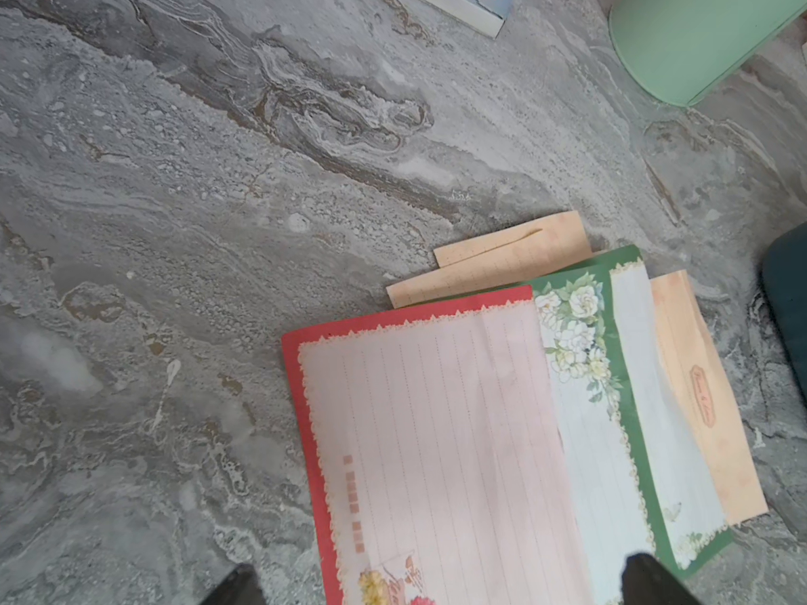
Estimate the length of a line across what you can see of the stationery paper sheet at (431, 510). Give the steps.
Real span ≈ 12.1 cm
Opposite edges: (317, 532), (569, 485)
Span in pixels = √((569 - 317)² + (532 - 485)²) = 256 px
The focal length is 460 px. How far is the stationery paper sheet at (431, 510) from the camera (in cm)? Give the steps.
Depth = focal length × real span / span in pixels = 460 × 12.1 / 256 = 21.7 cm
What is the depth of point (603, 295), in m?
0.24
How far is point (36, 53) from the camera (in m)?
0.21
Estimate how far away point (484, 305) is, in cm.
23.4
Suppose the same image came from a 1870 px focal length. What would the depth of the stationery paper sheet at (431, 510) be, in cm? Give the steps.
Depth = focal length × real span / span in pixels = 1870 × 12.1 / 256 = 88.4 cm
